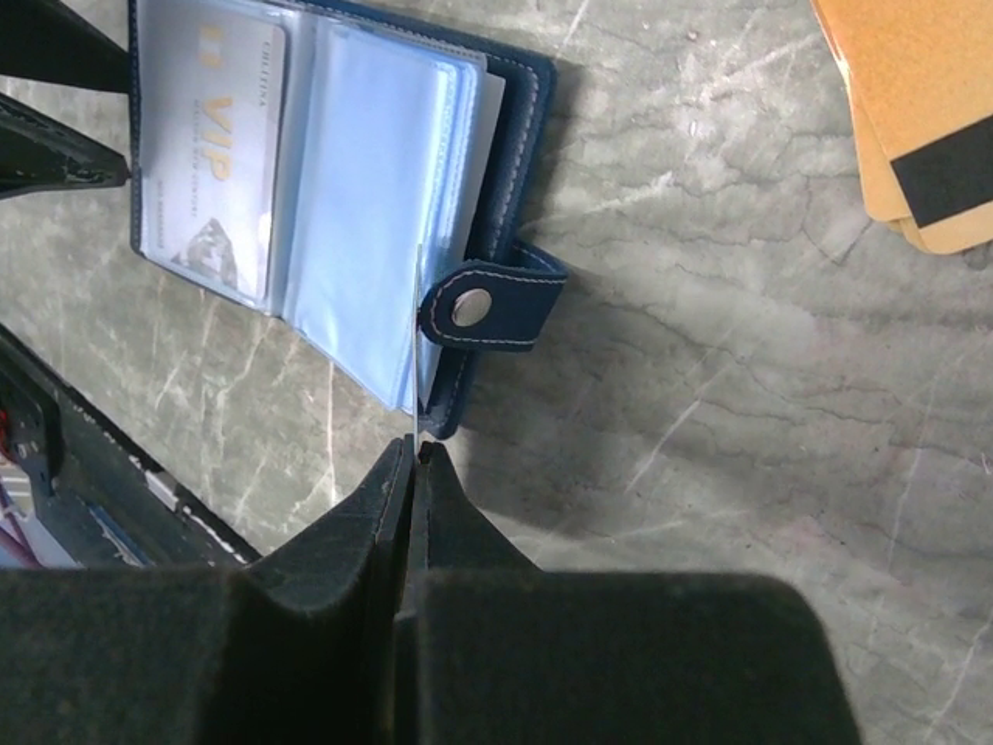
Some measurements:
- If I tell the robot to shift its gripper rightward in the camera frame, will that help it reach the pale credit card at (210, 47)?
- no
- If the pale credit card at (210, 47) were reflected across the gripper in the camera view, which side of the gripper would it end up on, right or left?
- right
